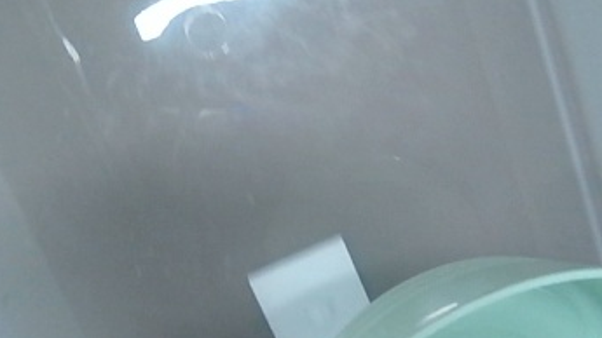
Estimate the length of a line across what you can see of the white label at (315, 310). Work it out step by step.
Physical span ≈ 3.5 cm
Endpoints: (273, 331), (364, 287)
Span in pixels = √((364 - 273)² + (331 - 287)²) = 101 px
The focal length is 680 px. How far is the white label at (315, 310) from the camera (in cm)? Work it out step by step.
Depth = focal length · physical span / span in pixels = 680 · 3.5 / 101 = 23.6 cm
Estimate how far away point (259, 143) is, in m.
0.220
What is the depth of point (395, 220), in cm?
23.0
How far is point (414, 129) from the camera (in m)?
0.224
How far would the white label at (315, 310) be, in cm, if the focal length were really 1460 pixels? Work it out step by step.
Depth = focal length · physical span / span in pixels = 1460 · 3.5 / 101 = 50.6 cm
